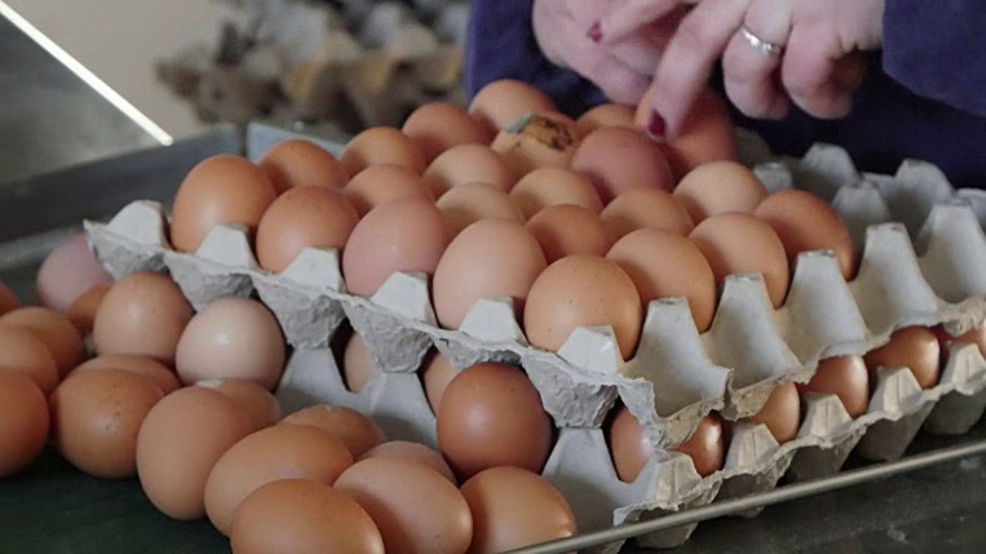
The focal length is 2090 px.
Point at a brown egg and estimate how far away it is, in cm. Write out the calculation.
Location: (271, 467)
Edges: (205, 494), (338, 439)
Apparent size = √((338 − 205)² + (494 − 439)²) = 144 px
True size ≈ 5.3 cm
Distance = focal length × true size / apparent size = 2090 × 5.3 / 144 = 76.9 cm
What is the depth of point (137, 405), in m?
0.829
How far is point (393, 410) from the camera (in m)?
0.850
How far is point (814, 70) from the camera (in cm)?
91.0
